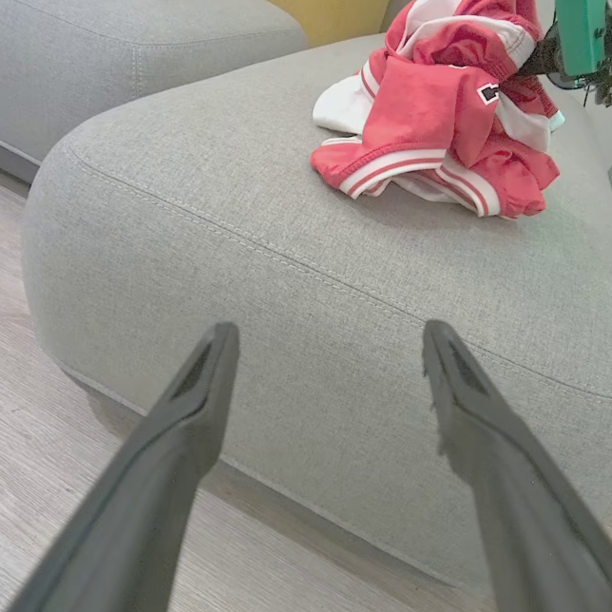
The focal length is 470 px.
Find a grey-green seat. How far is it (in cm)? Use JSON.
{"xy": [191, 230], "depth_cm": 34.3}
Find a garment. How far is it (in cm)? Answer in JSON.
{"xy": [449, 121], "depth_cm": 31.9}
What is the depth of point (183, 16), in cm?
70.4
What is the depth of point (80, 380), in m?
0.47
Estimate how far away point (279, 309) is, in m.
0.33
